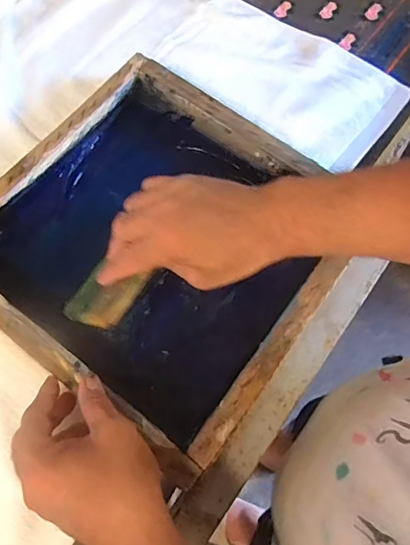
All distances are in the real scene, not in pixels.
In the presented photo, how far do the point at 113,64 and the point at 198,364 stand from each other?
0.395 m

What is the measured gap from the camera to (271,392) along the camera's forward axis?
456mm

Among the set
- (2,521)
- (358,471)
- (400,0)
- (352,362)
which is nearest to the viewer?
(358,471)

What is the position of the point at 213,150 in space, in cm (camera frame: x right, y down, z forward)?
(0.8, -14.1, 53.1)

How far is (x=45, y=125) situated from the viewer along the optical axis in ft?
1.746

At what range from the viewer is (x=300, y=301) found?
44.2cm

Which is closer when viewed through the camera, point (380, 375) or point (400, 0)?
point (380, 375)

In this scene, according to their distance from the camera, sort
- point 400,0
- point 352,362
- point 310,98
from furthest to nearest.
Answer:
point 352,362 → point 400,0 → point 310,98

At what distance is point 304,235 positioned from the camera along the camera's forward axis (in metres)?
0.356

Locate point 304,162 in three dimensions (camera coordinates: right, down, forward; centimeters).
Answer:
(10.3, -11.6, 49.4)

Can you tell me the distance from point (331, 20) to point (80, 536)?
2.247ft

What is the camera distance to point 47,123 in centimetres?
53.3

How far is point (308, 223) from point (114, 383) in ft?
0.736

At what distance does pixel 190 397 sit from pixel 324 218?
205 mm

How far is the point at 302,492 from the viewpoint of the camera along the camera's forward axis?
37.7 centimetres

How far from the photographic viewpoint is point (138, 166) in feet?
1.738

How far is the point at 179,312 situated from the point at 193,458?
14.0cm

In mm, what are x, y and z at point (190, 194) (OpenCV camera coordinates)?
(-12, -61, 361)

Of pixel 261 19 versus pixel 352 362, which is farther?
pixel 352 362

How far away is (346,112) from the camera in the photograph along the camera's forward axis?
0.586 meters

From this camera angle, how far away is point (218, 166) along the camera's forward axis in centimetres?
53.1

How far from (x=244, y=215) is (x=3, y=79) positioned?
1.302 feet

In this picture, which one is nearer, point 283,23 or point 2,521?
point 2,521
